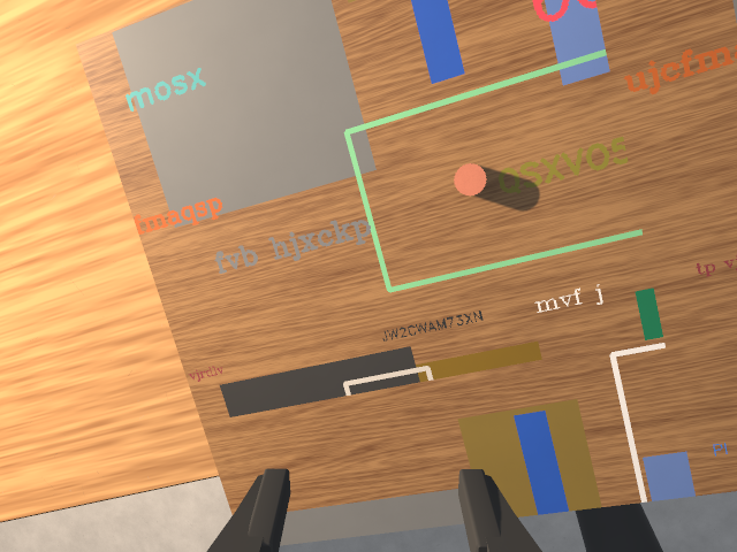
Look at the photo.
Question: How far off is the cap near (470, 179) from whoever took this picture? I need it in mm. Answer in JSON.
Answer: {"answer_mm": 355}

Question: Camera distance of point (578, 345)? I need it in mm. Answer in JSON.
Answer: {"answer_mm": 382}

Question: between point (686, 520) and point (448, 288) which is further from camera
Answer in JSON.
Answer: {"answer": "point (686, 520)"}

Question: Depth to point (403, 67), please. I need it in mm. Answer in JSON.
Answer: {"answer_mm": 370}

